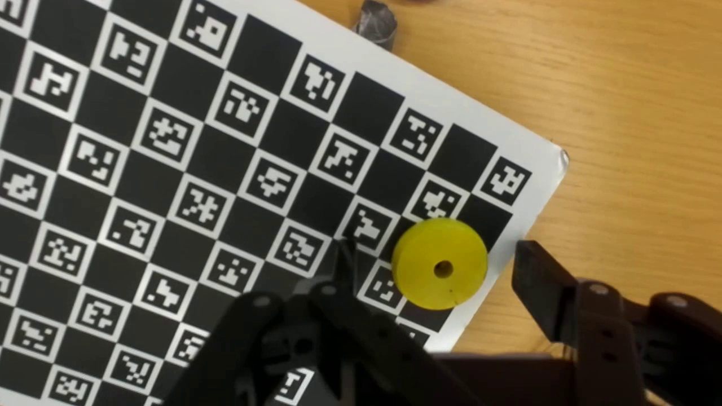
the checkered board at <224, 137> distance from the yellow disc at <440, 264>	9.6 centimetres
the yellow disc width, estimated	3.7 centimetres
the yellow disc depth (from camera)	16.7 centimetres
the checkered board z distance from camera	15.0 centimetres
